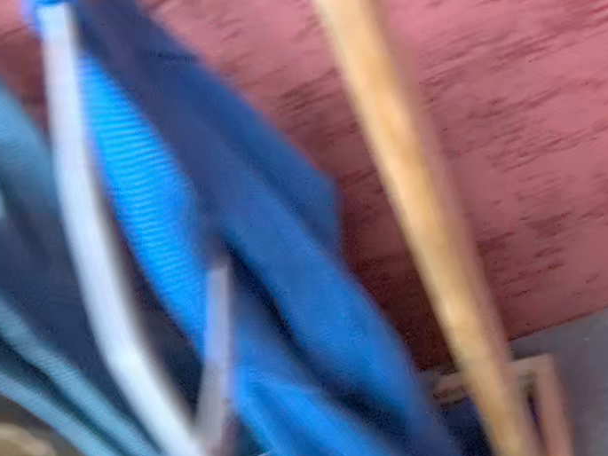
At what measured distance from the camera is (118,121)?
0.541 ft

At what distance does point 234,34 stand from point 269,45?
0.078 ft

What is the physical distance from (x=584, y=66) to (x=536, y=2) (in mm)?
59

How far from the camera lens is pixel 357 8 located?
0.20 meters

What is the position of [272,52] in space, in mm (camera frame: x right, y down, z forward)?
(-17, -113, 434)

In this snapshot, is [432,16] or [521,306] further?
[521,306]

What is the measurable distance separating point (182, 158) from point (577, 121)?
0.35m

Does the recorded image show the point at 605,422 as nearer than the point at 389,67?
No

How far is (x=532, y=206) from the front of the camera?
47.8 cm

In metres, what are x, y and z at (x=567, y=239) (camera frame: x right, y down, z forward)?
(0.233, 0.009, 0.491)

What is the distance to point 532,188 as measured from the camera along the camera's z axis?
469 mm

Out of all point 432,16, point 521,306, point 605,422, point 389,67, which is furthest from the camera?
point 521,306

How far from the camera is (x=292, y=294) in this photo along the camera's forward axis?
221 millimetres

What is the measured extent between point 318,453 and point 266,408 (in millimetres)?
32

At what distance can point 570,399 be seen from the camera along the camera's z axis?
0.47 metres

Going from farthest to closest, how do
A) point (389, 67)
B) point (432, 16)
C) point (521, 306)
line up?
point (521, 306), point (432, 16), point (389, 67)

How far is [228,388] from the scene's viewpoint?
20.7 centimetres

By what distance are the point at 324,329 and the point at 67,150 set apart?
107mm

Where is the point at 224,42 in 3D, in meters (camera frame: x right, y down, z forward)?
(-0.049, -0.118, 0.433)

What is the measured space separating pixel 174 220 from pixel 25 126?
234mm

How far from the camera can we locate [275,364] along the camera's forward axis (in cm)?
21.0

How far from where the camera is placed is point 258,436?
0.735 feet
